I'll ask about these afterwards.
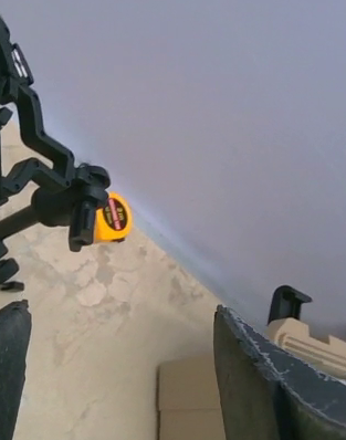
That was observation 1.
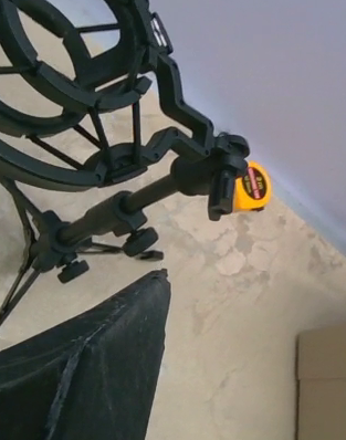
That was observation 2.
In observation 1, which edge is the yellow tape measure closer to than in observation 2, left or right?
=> left
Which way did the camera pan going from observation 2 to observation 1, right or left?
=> right
